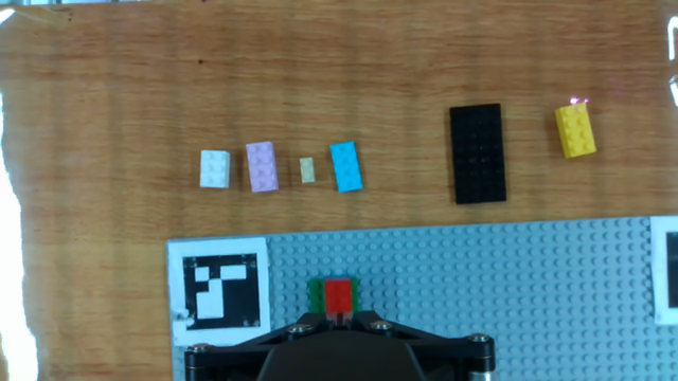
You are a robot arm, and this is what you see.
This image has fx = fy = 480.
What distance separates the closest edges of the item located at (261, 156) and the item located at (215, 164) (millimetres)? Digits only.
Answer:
13
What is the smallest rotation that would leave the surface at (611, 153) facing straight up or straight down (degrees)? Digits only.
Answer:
0
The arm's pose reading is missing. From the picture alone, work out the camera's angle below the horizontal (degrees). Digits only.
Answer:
87
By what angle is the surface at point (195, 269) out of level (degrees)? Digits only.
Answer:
1
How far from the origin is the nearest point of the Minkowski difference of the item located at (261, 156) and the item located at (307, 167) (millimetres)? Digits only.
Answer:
16
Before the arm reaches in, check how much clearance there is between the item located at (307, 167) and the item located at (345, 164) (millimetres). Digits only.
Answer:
12
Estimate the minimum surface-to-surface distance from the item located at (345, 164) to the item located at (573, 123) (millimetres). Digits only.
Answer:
130
